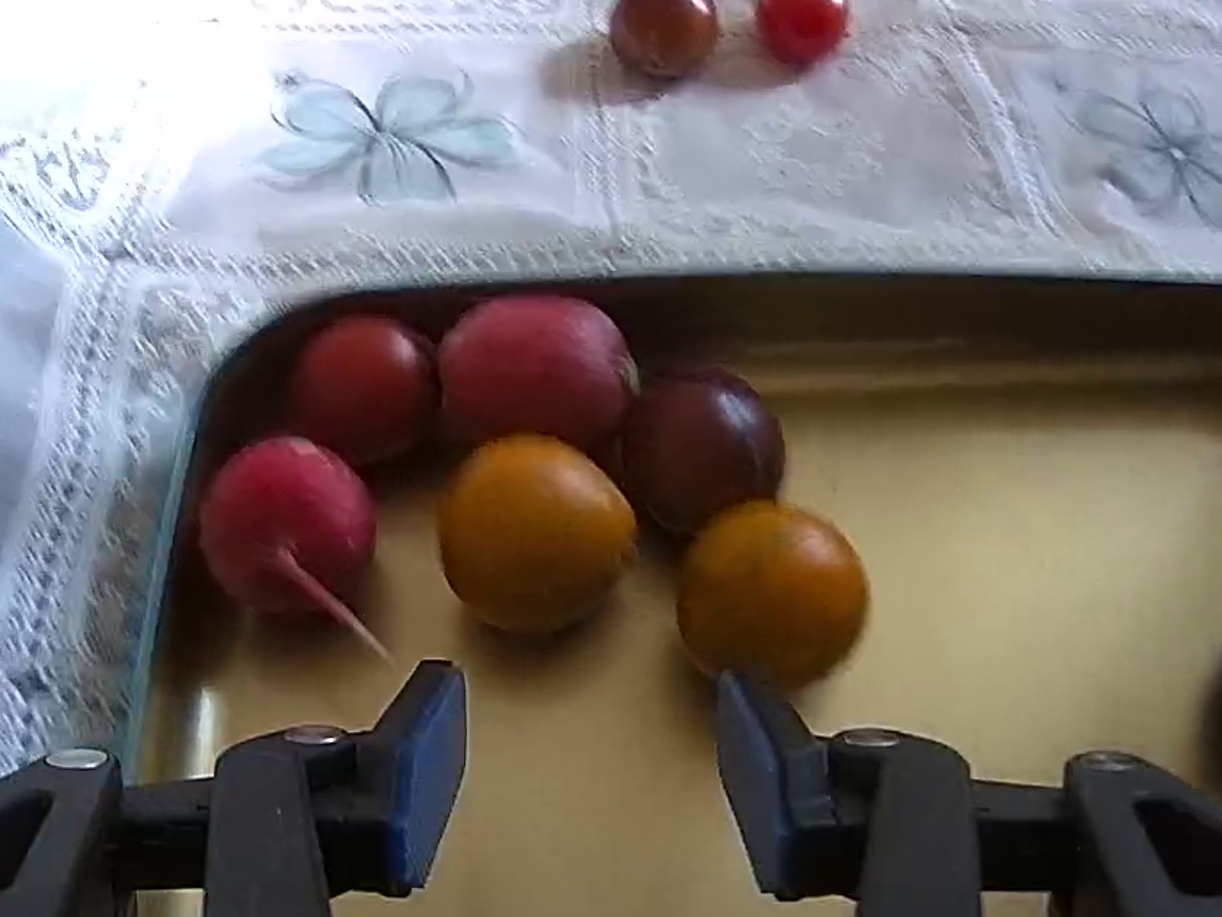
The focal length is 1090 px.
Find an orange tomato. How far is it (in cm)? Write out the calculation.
Pixel: (773, 596)
Edges: (680, 573), (867, 616)
Apparent span = √((867 − 680)² + (616 − 573)²) = 192 px
Physical span ≈ 3.9 cm
Depth = focal length × physical span ÷ apparent span = 1090 × 3.9 ÷ 192 = 22.1 cm
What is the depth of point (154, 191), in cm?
28.4
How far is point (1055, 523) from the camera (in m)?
0.250
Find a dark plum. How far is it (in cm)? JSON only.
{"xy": [704, 450], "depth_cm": 22.9}
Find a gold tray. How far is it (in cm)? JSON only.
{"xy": [1024, 505], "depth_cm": 25.2}
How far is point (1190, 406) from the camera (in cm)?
26.9
